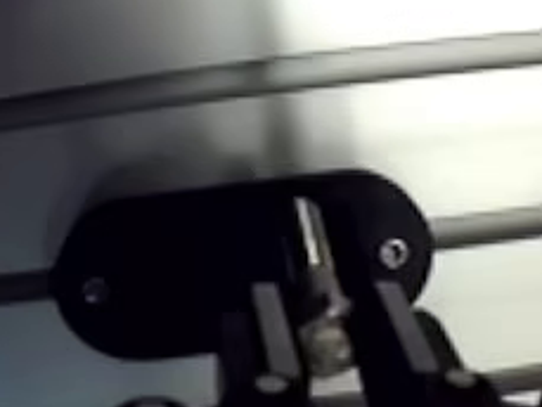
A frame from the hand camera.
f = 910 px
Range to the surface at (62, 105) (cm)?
24.5cm

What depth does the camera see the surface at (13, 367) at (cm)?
25.9cm

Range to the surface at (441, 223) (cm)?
26.0cm

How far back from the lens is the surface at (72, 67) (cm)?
23.8cm

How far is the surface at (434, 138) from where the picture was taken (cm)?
25.0cm

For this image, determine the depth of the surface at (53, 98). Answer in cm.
24.5cm

